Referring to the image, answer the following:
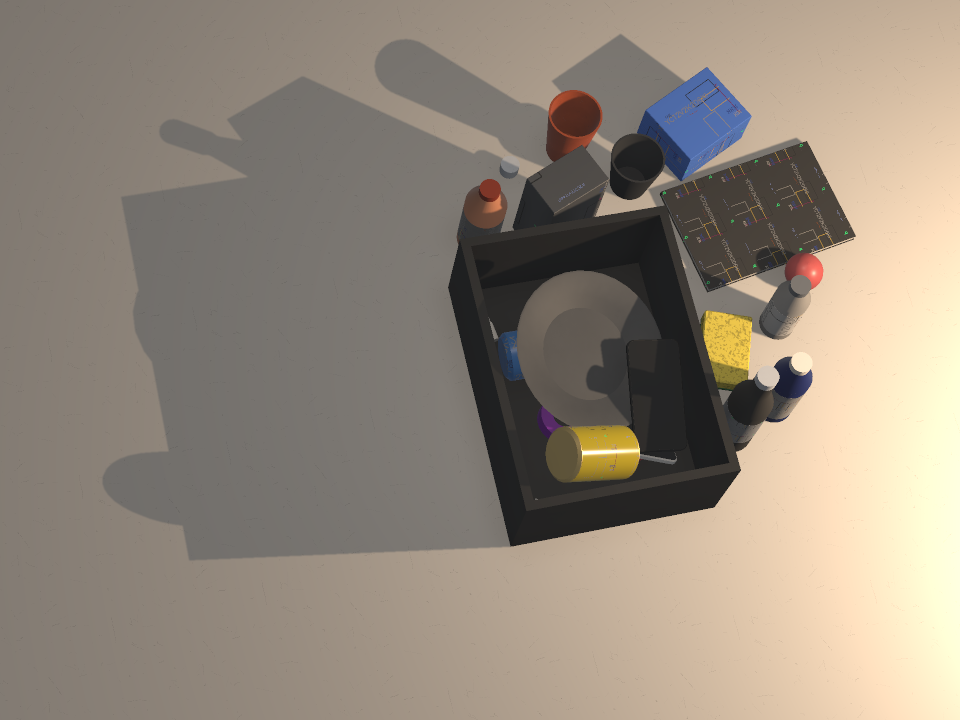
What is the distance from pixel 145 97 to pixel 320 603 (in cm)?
81.3

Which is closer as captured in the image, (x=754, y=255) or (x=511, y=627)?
(x=511, y=627)

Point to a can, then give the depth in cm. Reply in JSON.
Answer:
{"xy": [592, 453], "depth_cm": 279.2}

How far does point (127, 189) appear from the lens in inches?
121.59

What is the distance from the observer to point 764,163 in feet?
10.521

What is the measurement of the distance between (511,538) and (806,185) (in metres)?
0.730

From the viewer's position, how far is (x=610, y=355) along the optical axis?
115.81 inches

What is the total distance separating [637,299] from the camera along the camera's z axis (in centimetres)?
296.1

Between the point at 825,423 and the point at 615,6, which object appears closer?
the point at 825,423

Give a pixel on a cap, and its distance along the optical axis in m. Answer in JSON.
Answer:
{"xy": [509, 167], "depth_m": 3.147}

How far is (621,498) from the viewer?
2.849m

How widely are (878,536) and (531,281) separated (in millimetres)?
620

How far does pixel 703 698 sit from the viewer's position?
2909mm

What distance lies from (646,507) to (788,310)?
359 millimetres

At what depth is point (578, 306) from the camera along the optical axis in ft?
9.638

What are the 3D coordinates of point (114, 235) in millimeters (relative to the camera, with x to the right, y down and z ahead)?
(-528, -180, 3060)

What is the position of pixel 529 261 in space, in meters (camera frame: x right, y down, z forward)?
(0.071, -0.141, 3.031)

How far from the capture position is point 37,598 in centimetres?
285.7
